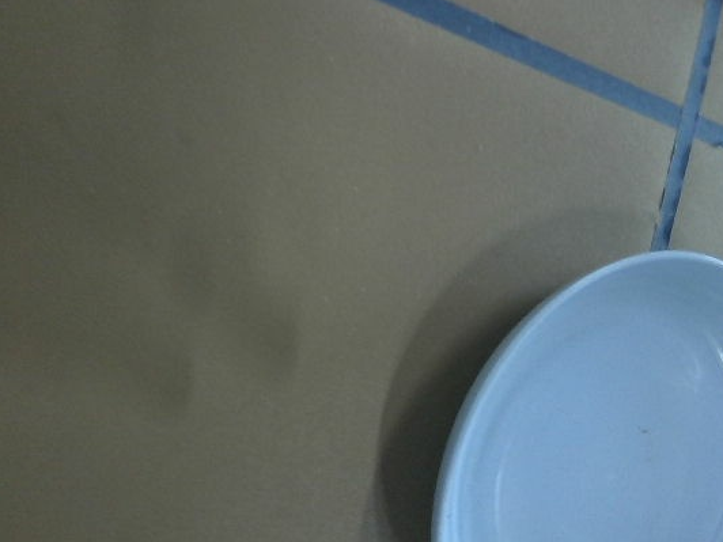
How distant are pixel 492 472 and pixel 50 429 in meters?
0.15

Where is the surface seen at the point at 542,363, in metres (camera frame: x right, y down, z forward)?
(0.071, 0.036, 0.246)

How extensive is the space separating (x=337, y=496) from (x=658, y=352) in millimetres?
152

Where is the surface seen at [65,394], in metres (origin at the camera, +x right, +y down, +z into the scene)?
(-0.087, 0.036, 0.191)

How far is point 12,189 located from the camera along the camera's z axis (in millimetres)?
179

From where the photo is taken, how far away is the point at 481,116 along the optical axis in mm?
230

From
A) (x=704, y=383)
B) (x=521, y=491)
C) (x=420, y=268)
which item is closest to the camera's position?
(x=420, y=268)

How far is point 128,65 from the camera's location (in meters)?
0.19

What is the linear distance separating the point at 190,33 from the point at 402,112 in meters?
0.07

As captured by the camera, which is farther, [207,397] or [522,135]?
[522,135]

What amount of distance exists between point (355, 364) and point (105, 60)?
0.12 m

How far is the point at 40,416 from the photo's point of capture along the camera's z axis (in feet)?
0.62

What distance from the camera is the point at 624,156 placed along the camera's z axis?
257mm

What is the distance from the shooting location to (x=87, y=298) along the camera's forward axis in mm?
190

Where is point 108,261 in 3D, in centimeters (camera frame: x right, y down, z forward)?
(-7.5, -0.3, 19.0)

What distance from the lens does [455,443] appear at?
21.8 cm

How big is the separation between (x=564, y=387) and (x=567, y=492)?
0.05 meters

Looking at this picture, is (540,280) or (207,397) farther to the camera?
(540,280)

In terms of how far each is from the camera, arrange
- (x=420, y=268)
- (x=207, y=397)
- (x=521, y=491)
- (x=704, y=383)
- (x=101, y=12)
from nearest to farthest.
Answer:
(x=101, y=12) → (x=207, y=397) → (x=420, y=268) → (x=521, y=491) → (x=704, y=383)

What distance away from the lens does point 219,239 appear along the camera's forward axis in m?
0.20

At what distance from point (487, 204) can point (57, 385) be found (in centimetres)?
15.5

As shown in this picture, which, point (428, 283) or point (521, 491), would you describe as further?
point (521, 491)

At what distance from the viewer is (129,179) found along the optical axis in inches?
7.47
